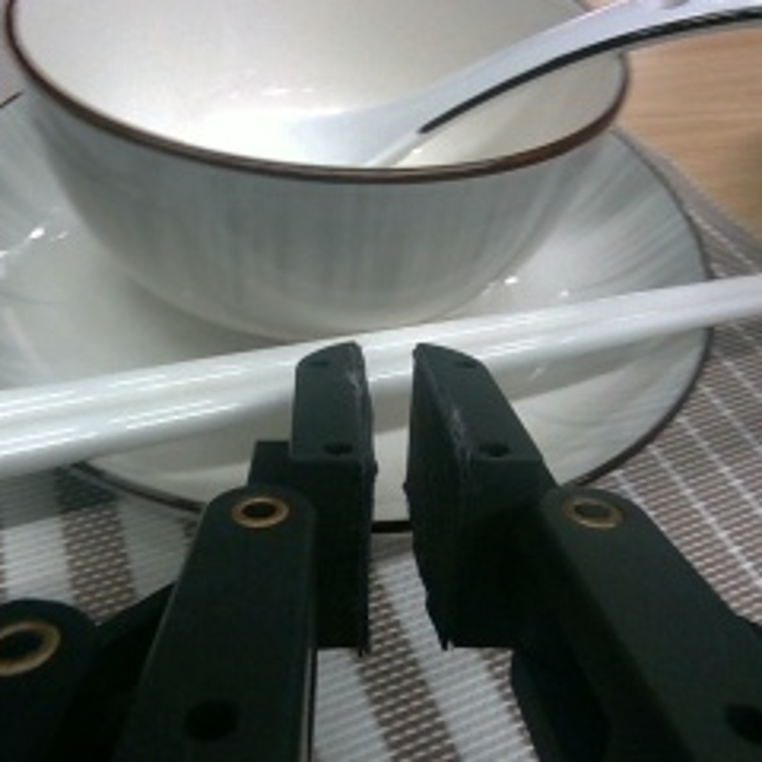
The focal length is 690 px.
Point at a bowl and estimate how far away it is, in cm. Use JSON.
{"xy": [300, 249], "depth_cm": 10.5}
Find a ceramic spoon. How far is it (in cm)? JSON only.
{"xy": [369, 134], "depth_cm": 15.2}
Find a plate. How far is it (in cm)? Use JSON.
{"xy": [36, 315], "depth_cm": 15.8}
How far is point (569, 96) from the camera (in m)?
0.14
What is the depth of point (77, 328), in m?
0.16
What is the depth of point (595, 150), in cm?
11.6
